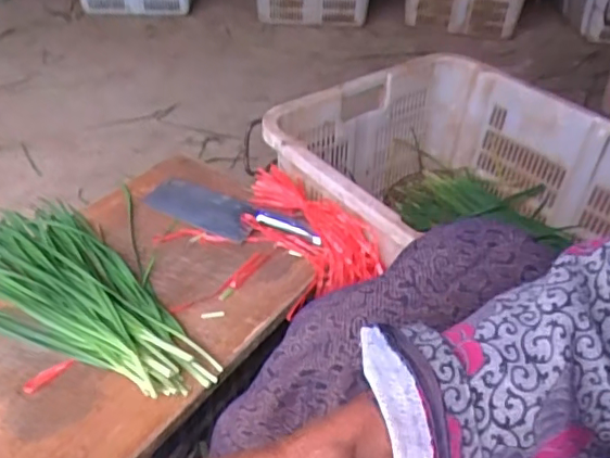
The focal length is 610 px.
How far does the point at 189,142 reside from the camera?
5.478ft

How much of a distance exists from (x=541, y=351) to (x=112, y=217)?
693 millimetres

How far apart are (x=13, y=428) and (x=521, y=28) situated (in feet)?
6.96

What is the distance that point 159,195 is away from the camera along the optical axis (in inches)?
36.25

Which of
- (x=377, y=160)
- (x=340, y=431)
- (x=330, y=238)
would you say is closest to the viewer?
(x=340, y=431)

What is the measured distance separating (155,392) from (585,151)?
80.9 centimetres

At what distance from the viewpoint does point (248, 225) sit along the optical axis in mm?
859

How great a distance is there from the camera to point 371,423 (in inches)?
12.25

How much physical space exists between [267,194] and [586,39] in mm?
1860

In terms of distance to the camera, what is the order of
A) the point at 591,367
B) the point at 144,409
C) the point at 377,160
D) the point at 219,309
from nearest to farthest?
the point at 591,367 → the point at 144,409 → the point at 219,309 → the point at 377,160

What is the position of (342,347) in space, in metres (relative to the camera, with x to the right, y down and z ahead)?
(0.027, 0.085, 0.433)

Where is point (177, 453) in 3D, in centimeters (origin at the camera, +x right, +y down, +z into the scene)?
(-16.2, 28.4, 77.1)

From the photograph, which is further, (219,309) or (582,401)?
(219,309)

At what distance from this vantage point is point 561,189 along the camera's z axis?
1.12 metres

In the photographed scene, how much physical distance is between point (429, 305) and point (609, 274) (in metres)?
0.13

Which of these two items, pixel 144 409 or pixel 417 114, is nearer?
pixel 144 409

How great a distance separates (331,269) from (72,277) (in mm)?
326

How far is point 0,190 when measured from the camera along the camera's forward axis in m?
1.44

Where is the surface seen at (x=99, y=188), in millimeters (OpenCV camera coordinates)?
(-497, -98, 1468)

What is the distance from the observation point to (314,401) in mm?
435

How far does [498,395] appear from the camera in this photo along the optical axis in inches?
12.86

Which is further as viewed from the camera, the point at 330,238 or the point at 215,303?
the point at 330,238

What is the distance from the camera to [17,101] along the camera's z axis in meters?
1.84
